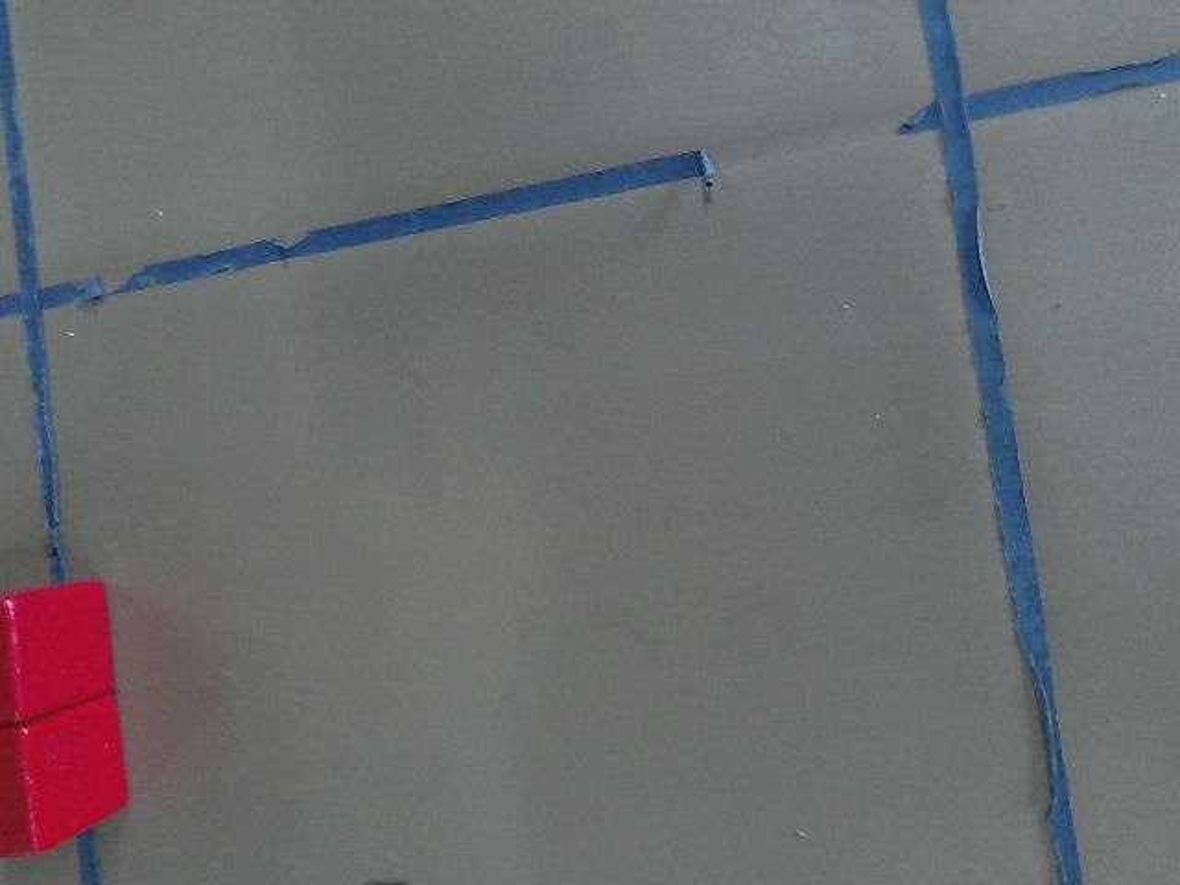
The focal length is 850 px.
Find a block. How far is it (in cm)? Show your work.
Location: (63, 778)
Edges: (50, 716), (66, 837)
Span in pixels = sqrt((66 - 50)^2 + (837 - 716)^2) = 122 px
Actual span: about 5.1 cm
Distance from the camera = focal length * actual span / span in pixels = 850 * 5.1 / 122 = 35.5 cm
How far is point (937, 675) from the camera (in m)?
0.309
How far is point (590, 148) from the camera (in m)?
0.337
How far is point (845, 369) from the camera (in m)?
0.317
